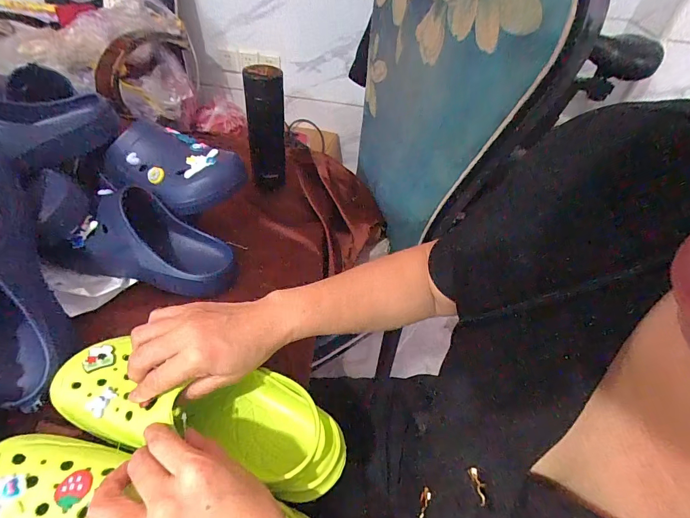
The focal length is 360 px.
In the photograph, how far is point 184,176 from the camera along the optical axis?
515 mm

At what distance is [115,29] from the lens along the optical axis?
1.12m

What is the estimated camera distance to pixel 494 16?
394 mm

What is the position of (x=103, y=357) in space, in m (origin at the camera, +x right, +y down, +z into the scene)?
(-0.245, 0.099, 0.369)

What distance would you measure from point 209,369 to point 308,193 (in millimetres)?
413

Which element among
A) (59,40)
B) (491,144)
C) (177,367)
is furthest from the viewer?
(59,40)

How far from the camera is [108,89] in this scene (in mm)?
1121

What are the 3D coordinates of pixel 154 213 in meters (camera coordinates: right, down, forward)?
(-0.266, -0.063, 0.508)

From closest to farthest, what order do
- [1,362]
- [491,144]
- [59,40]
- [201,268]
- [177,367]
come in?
[177,367] → [1,362] → [491,144] → [201,268] → [59,40]

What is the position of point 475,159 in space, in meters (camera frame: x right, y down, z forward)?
(0.175, -0.133, 0.489)

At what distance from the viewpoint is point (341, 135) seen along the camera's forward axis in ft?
5.54

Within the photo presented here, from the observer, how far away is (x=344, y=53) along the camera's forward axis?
1417 millimetres

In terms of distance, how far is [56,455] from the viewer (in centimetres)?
29.8

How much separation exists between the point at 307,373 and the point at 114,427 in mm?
264

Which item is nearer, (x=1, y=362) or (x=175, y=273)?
(x=1, y=362)

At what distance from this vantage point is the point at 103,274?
19.44 inches

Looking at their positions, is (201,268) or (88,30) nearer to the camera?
(201,268)

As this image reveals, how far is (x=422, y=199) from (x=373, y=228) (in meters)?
0.12

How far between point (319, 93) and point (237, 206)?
116.8cm

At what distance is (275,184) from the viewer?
2.153ft

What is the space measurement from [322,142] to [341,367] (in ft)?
4.43

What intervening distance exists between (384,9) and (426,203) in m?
0.34

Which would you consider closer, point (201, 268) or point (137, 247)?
point (137, 247)
